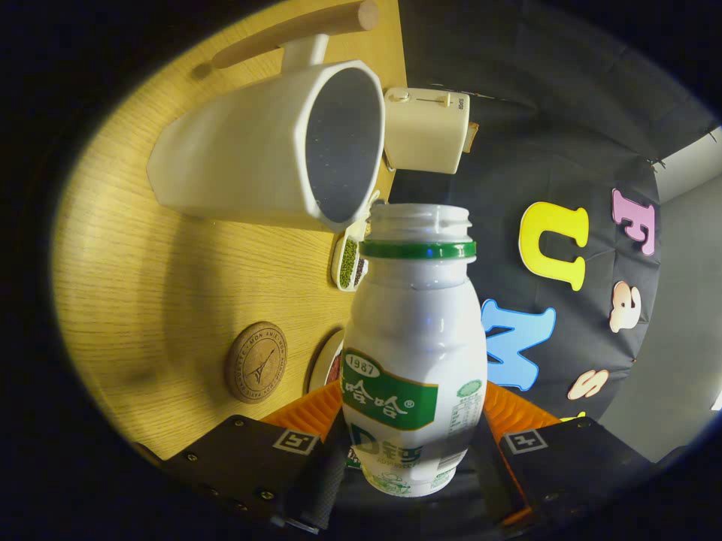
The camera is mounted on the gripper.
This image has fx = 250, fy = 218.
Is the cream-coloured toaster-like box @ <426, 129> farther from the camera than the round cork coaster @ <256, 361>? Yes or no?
yes
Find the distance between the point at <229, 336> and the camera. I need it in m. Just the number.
0.172
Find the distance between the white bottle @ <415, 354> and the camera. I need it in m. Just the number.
0.069
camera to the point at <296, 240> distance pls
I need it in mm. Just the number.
262
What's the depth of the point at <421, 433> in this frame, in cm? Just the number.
6.9
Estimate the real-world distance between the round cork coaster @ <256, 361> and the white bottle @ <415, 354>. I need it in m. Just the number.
0.177
